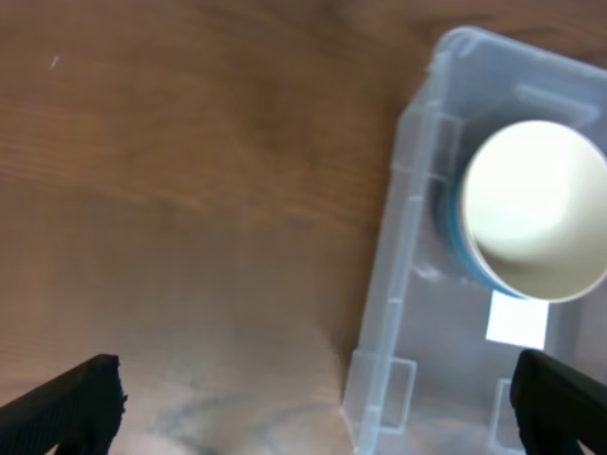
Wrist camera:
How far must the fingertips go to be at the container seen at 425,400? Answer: 40.8 centimetres, roughly.
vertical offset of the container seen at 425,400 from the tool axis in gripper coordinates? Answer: Move the gripper 29.5 centimetres down.
